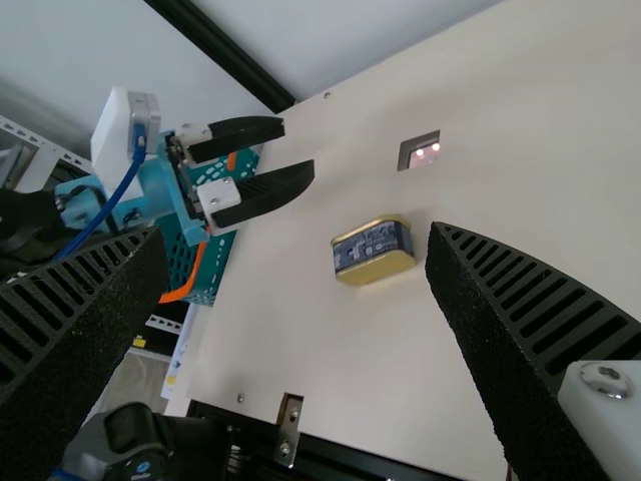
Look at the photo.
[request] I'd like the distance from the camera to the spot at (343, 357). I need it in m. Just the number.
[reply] 0.485
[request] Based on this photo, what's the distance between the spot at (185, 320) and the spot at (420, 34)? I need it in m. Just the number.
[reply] 1.091
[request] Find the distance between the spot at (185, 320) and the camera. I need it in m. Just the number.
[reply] 1.316
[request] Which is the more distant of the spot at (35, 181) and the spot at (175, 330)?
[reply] spot at (175, 330)
